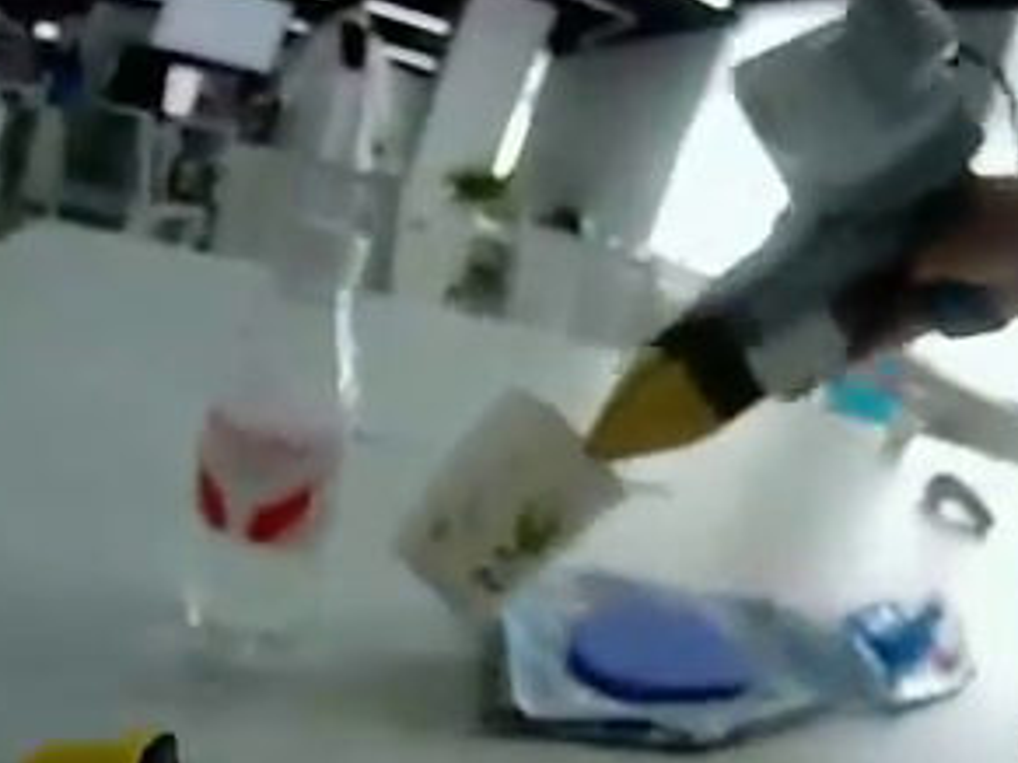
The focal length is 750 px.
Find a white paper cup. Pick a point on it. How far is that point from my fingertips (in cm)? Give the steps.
Where the fingertips would meet: at (566, 709), depth ≈ 12.4 cm
White paper cup: at (522, 488), depth ≈ 27.7 cm
Ahead = object depth - fingertip depth = 27.7 - 12.4 = 15.3 cm
Right of the fingertips ≈ -1.9 cm
Down from the fingertips ≈ -2.6 cm
Straight-line distance = sqrt(ahead^2 + right^2 + down^2) = sqrt(15.3^2 + (-1.9)^2 + (-2.6)^2) = 15.6 cm
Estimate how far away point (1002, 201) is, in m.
0.23
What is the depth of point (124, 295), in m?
0.67
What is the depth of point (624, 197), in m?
4.85
